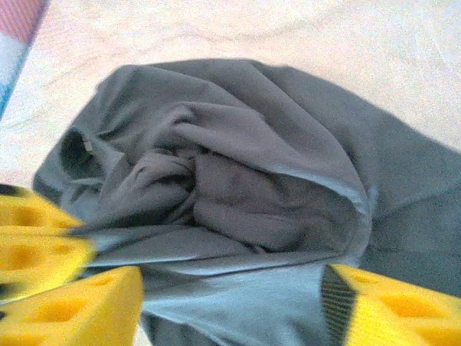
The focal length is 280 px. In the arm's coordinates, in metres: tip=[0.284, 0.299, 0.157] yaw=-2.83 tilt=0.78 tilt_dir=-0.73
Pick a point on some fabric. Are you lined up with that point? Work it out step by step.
Fabric: at (227, 176)
Spot straight below the gripper: (290, 259)
Error right in the picture ≈ -0.047 m
Error up in the picture ≈ 0.054 m
Picture right, in the arm's axes = (cos(yaw), sin(yaw)) = (cos(-2.83), sin(-2.83)) = (-0.952, -0.307)
Picture up, in the arm's axes = (-sin(yaw), cos(yaw)) = (0.307, -0.952)
Move = error right · picture right + error up · picture up = -0.047 · (-0.952, -0.307) + 0.054 · (0.307, -0.952) = (0.061, -0.037) m
Target = tip + move = (0.284, 0.299) + (0.061, -0.037) = (0.345, 0.262) m
Length of the move = √(0.061² + (-0.037)²) = 0.071 m
Lined up (within 0.02 m)? 0.071 ≥ 0.02, so no
